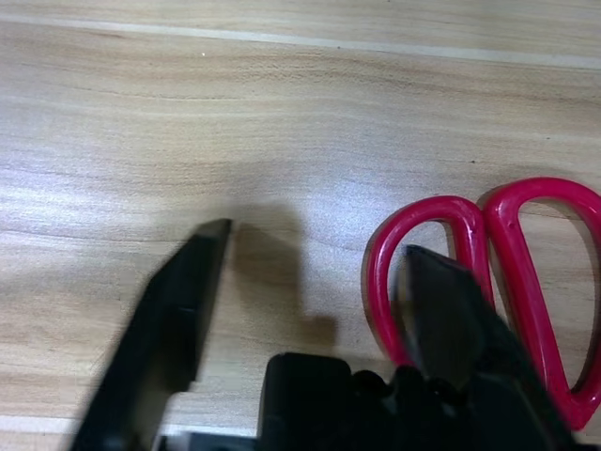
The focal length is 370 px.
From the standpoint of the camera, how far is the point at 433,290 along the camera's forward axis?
0.354 feet

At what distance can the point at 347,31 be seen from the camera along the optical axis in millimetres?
129

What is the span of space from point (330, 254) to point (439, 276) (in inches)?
1.42

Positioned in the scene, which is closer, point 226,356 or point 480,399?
point 480,399

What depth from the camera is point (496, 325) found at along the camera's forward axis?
85 mm

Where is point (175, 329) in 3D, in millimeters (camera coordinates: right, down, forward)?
(-28, 23, 85)

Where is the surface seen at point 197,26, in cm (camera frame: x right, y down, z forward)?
(-3.5, -7.2, 13.1)

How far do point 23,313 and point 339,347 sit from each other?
11.1cm

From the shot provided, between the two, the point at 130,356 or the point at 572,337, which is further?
the point at 572,337

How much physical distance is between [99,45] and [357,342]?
5.45 inches

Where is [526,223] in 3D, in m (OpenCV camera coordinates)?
(0.078, -0.002, 0.125)

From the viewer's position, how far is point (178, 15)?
0.132 meters

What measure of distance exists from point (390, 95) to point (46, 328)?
14.4 centimetres

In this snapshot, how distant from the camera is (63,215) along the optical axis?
0.131m

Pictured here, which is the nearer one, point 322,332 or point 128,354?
point 128,354

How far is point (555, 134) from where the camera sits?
12.5 cm

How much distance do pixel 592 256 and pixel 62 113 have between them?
190 mm

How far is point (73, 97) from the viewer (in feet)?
0.433

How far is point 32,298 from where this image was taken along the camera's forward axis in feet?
0.426

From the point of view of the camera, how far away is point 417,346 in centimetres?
11.3

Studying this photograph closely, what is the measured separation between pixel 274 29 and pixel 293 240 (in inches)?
2.93
